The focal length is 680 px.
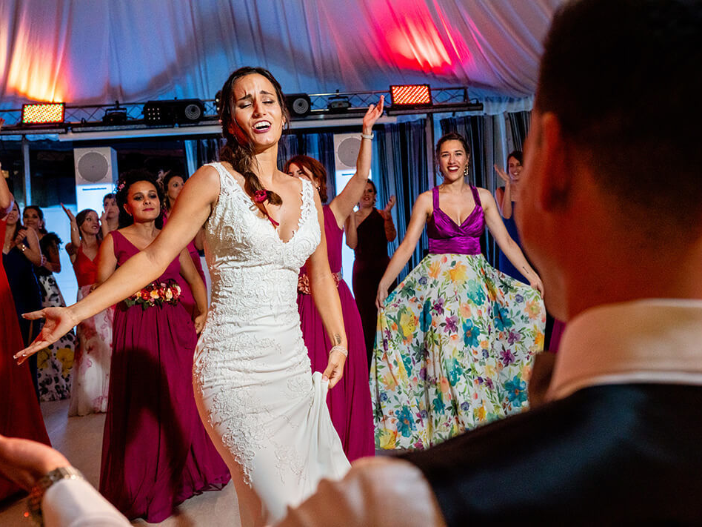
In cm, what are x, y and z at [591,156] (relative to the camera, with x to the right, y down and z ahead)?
(18, -8, 51)

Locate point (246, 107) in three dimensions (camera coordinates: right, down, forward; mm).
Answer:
(-351, -527, 2280)

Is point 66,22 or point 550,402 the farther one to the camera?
point 66,22

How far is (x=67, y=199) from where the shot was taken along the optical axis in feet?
35.2

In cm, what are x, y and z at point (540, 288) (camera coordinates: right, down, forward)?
(120, 16, 432)

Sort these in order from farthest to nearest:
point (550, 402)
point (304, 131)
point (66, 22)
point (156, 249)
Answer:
point (304, 131), point (66, 22), point (156, 249), point (550, 402)

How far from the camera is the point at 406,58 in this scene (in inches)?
385

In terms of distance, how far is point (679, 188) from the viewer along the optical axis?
0.48m

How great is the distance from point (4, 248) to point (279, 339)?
4.22 metres

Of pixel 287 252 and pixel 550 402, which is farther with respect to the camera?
pixel 287 252

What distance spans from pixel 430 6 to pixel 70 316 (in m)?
7.48

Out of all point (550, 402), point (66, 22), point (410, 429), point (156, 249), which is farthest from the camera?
point (66, 22)

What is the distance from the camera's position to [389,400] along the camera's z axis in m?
4.33

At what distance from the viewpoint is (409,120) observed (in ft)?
36.0

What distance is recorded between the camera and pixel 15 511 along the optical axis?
11.5 ft

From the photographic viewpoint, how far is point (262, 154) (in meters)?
2.31

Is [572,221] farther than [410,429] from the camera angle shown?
No

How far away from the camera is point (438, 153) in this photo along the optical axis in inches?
174

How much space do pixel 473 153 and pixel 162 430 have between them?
26.5ft

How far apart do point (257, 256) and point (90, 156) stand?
8.92 metres

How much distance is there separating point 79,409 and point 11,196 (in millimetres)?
2702

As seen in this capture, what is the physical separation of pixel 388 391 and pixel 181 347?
135cm

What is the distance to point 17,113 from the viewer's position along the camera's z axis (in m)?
11.0
